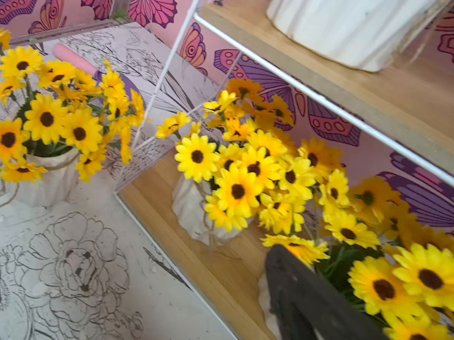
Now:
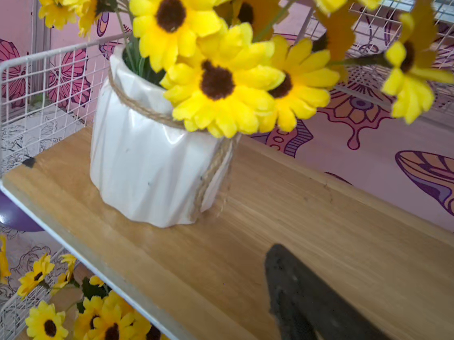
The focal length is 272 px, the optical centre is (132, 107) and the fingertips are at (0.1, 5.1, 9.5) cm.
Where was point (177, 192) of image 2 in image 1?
[389, 27]
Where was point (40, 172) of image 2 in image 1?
[231, 11]
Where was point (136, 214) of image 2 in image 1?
[333, 49]
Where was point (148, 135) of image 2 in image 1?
out of view
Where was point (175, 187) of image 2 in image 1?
[391, 20]
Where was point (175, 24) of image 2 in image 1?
out of view
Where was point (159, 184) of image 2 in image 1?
[375, 15]
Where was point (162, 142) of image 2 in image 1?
out of view
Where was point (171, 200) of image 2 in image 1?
[378, 36]
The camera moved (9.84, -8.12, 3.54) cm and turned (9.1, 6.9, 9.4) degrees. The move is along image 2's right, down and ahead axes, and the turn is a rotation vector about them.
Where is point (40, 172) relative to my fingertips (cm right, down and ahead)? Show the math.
Same point in image 1: (231, 11)
Lens distortion: small
With the camera's turn undone = (231, 11) rotated by (-9.1, -6.9, -9.4) degrees = (180, 48)
Parallax in x = 180 - 40 = 140 px
Pixels from centre = 180 - 132 = 48 px
Depth = (focal length * move right - pixels from centre * move ahead) / parallax = (272 * 9.84 - 48 * 3.54) / 140 = (2676.48 - 169.92) / 140 = 2506.56 / 140 = 17.9 cm
Right of the camera: about -6.0 cm
Down from the camera: about 4.0 cm
Offset = (right, down, depth) - fingertips = (-6.0, 4.0, 17.9) - (0.1, 5.1, 9.5) = (-6.1, -1.1, 8.4) cm
Would closing now pinch that exact spot? no
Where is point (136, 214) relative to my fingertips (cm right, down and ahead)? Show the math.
Same point in image 1: (333, 49)
Lens distortion: small, but non-square pixels can throw off triangulation
Depth: about 15.6 cm
Right of the camera: about 0.3 cm
Down from the camera: about 5.7 cm
Offset = (right, down, depth) - fingertips = (0.3, 5.7, 15.6) - (0.1, 5.1, 9.5) = (0.2, 0.6, 6.1) cm
Would closing now pinch that exact spot? no
